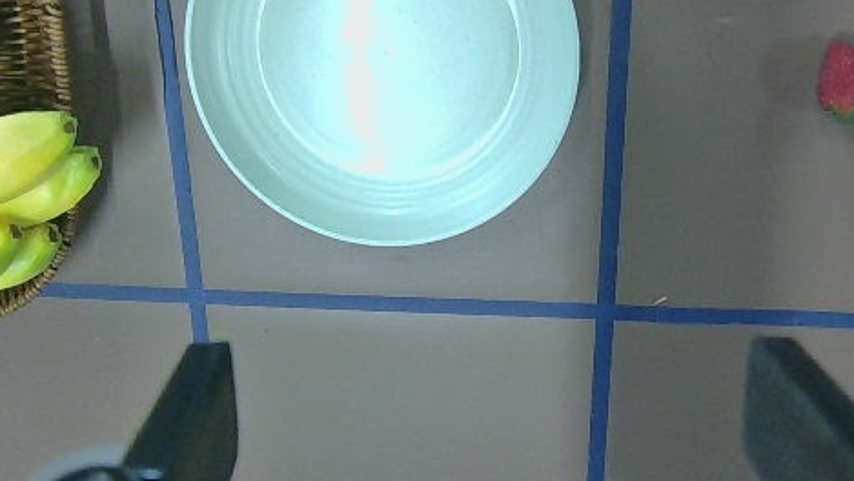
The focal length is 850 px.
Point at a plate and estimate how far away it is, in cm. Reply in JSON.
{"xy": [383, 33], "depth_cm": 43.5}
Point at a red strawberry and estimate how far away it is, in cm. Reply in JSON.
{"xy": [853, 82], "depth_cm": 39.6}
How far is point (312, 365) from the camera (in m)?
0.510
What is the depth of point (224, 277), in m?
0.498
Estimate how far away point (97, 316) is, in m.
0.518
